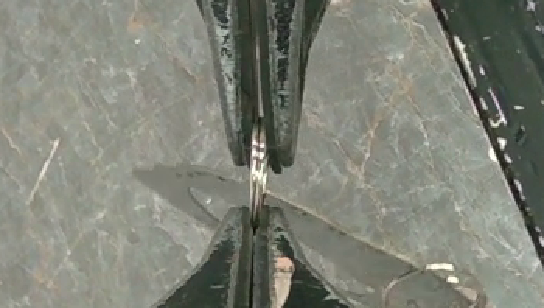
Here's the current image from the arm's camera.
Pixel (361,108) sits 530mm from the camera.
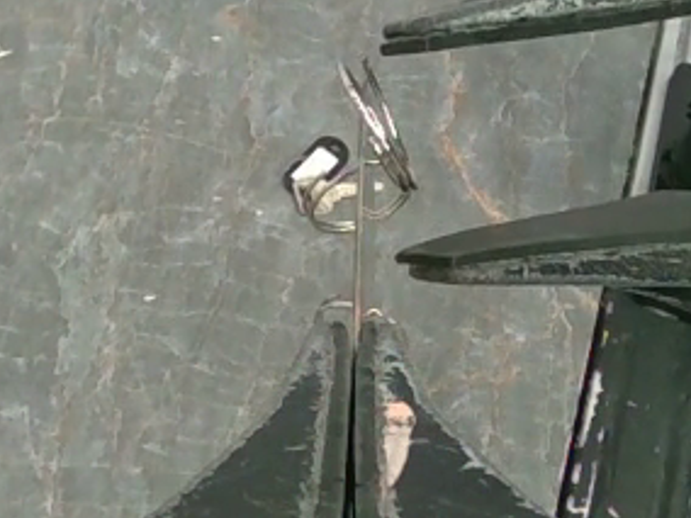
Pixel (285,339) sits 536mm from the camera.
